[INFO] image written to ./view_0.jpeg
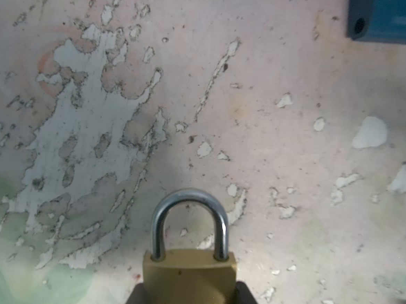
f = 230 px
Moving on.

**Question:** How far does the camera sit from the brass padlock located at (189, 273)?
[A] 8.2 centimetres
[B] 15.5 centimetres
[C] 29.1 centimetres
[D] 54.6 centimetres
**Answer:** A

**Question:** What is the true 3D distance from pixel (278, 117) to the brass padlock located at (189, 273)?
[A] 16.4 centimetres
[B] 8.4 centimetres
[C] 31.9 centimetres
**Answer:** B

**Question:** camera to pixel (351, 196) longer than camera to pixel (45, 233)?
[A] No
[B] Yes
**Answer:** B

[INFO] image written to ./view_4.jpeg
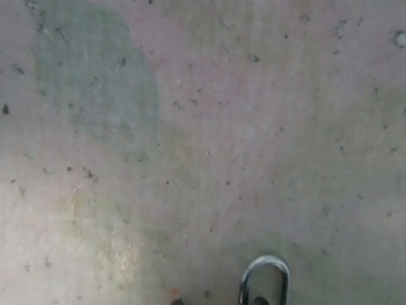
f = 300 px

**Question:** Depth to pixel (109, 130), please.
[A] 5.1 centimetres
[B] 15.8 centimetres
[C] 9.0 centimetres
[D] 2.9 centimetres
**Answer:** C

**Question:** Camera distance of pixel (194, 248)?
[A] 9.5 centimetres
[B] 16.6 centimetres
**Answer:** A

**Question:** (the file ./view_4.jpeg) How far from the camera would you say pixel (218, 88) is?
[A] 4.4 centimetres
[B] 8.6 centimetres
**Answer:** B

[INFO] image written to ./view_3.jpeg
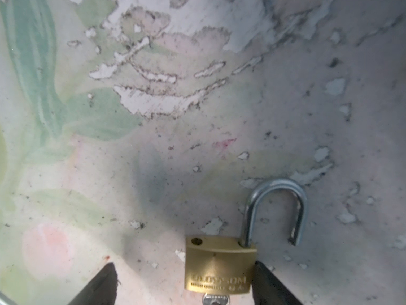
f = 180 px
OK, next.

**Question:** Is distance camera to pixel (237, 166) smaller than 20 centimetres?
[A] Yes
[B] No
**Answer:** A

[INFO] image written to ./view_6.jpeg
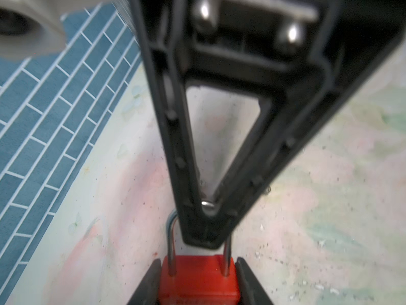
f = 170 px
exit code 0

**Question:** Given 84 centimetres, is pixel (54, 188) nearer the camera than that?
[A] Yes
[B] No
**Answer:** A

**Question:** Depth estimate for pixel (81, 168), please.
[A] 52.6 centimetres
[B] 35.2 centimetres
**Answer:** A

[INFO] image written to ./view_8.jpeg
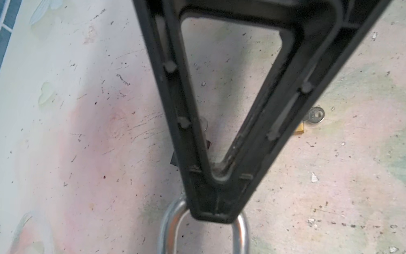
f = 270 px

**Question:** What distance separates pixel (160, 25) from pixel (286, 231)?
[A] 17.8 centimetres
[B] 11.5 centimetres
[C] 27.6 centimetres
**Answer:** A

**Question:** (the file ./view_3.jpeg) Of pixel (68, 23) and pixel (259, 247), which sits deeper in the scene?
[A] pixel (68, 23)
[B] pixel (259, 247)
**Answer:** B

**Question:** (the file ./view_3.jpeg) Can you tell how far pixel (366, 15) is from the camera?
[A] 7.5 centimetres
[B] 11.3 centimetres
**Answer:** A

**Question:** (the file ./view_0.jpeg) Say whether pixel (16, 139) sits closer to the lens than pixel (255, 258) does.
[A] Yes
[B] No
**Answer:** A

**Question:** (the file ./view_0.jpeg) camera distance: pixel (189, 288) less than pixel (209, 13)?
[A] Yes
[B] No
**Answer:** A

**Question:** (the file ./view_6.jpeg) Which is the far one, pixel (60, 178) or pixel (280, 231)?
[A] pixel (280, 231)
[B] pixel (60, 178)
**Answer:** B

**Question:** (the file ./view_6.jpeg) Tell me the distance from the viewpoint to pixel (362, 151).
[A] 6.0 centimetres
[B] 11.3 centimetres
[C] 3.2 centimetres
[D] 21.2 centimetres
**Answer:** D

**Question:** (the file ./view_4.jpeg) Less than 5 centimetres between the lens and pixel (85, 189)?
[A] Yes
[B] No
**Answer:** B

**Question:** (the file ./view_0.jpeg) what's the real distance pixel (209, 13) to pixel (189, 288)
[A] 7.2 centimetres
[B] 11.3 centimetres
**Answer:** B

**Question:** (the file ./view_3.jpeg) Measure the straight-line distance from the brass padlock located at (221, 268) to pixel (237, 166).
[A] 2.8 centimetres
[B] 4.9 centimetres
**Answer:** B

